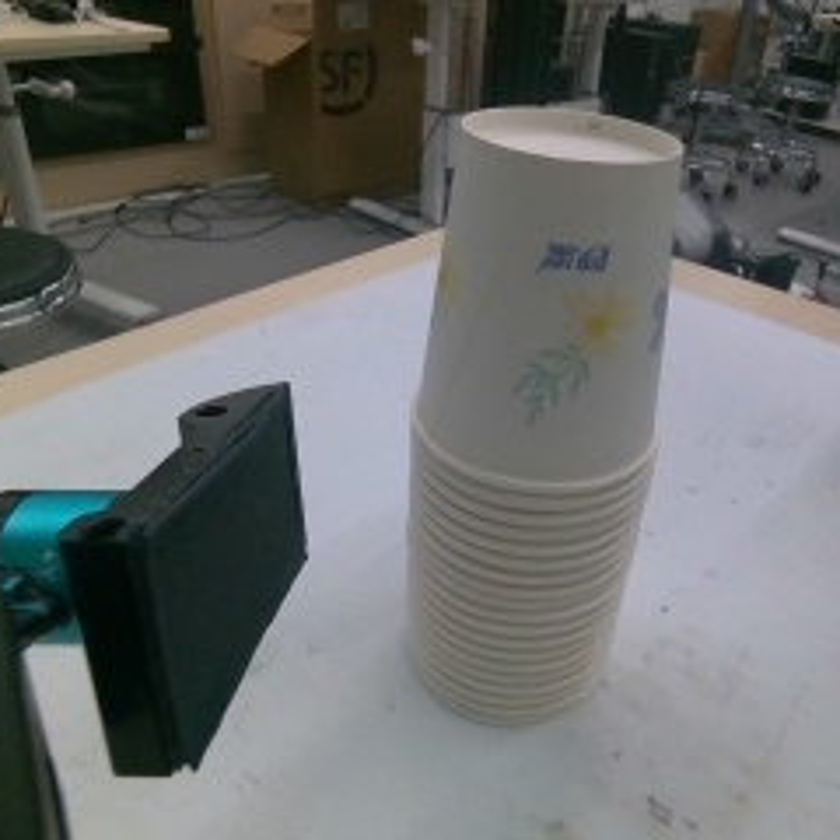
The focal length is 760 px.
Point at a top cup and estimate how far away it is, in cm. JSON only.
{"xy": [540, 386], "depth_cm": 18.1}
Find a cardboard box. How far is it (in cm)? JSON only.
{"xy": [344, 68], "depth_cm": 236.8}
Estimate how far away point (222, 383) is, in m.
0.402
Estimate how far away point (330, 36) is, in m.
2.288
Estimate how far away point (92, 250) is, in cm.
209.3
